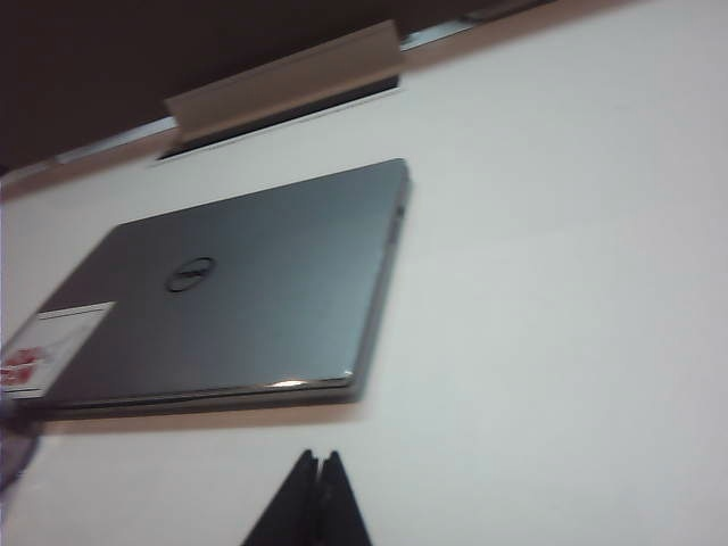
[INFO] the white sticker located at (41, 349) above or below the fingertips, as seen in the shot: above
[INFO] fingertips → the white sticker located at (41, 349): 38.1 cm
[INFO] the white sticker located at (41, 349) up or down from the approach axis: down
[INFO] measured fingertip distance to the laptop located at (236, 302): 26.5 cm
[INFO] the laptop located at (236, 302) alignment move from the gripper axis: 8.6 cm to the left and 11.7 cm down
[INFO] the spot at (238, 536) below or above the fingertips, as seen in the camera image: below
